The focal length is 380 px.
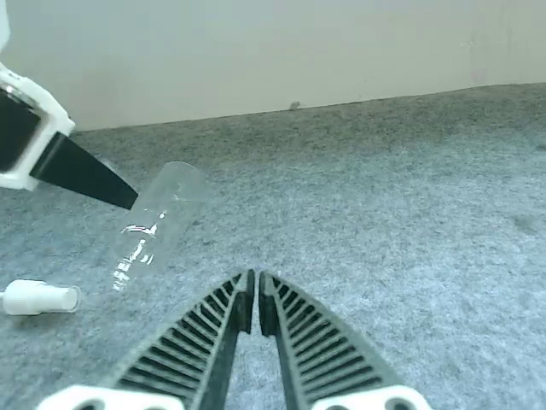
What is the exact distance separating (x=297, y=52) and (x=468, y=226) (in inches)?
9.86

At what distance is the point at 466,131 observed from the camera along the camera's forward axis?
37.0 cm

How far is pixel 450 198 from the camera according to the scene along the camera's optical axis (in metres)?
0.30

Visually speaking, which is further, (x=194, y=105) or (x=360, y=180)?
(x=194, y=105)

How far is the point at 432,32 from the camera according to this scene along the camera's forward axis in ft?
1.30

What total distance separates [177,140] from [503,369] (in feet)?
1.16

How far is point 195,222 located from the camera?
312 mm

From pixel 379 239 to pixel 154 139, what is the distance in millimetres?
276

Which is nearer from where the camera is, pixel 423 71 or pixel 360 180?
pixel 360 180

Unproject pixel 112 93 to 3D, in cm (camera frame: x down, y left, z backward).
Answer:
(-12.6, 19.1, -43.4)

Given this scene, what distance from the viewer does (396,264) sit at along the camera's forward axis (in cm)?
25.6

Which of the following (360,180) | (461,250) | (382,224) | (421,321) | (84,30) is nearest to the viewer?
(421,321)

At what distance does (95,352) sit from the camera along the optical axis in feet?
0.75

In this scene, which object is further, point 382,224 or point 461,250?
point 382,224

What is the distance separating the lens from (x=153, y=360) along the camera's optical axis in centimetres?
8.9

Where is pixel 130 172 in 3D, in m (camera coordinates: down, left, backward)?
(-0.032, 0.150, -0.380)

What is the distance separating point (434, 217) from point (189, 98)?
297mm

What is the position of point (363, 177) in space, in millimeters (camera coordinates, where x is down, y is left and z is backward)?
(-25, -70, -334)

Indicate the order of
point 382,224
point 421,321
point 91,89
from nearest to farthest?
point 421,321 < point 382,224 < point 91,89

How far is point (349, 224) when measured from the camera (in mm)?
290

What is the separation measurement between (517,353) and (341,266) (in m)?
0.11

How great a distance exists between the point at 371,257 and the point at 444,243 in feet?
0.17

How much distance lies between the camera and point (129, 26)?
390 mm
